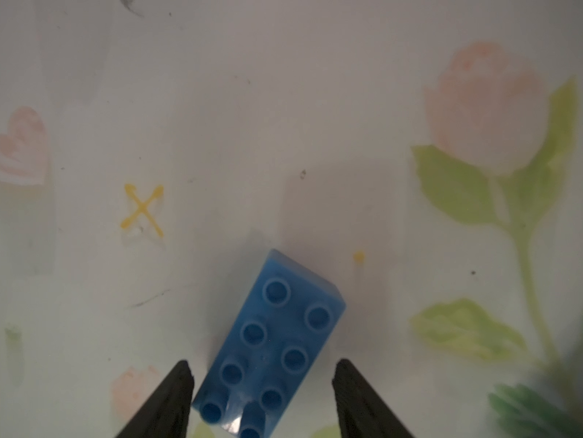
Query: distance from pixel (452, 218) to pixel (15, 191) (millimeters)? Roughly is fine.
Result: 204 mm
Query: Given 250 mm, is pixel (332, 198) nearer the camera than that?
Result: Yep
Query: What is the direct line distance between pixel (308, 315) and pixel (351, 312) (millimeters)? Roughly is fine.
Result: 32 mm
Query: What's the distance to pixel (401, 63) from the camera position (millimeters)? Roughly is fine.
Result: 105 mm
